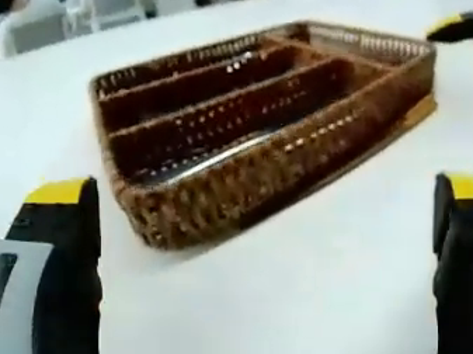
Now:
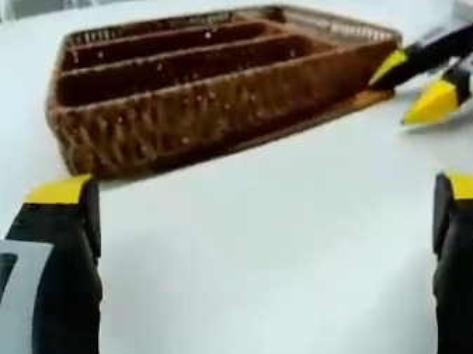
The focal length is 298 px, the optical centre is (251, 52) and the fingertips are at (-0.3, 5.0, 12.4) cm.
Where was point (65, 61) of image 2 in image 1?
[103, 114]
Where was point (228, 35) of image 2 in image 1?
[266, 65]
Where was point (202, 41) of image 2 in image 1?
[241, 75]
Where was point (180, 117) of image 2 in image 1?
[260, 172]
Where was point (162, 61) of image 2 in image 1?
[214, 107]
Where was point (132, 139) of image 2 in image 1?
[214, 203]
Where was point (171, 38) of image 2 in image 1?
[205, 73]
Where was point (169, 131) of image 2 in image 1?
[250, 187]
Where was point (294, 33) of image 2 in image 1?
[332, 55]
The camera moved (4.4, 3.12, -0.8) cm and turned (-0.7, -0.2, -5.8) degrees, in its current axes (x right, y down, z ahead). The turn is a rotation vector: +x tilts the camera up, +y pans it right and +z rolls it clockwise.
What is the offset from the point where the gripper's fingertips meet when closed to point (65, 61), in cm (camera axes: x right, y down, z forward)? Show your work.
Match in image 1: (103, 114)
Lens distortion: too large to triangulate
Depth by eye ≈ 25.3 cm
Right of the camera ≈ -18.5 cm
Down from the camera ≈ 0.8 cm
Offset = (right, down, depth) − fingertips = (-18.5, 0.8, 25.3) − (-0.3, 5.0, 12.4) = (-18.2, -4.2, 12.9) cm
Between the fingers? no
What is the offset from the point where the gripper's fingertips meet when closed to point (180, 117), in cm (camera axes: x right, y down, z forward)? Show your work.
Match in image 1: (260, 172)
Lens distortion: small
Corrected for the turn = (260, 172) rotated by (0.7, 0.2, 5.8) degrees = (249, 168)
Parallax in x = 249 − 180 = 69 px
Pixels from centre = 249 − 251 = -2 px
Depth = (focal length × move right − pixels from centre × move ahead) / parallax = (298 × 4.4 − (-2) × (-0.8)) / 69 = (1311.2 − 1.6) / 69 = 1309.6 / 69 = 19.0 cm
Right of the camera ≈ -4.7 cm
Down from the camera ≈ 4.3 cm
Offset = (right, down, depth) − fingertips = (-4.7, 4.3, 19.0) − (-0.3, 5.0, 12.4) = (-4.4, -0.7, 6.6) cm
Between the fingers? no
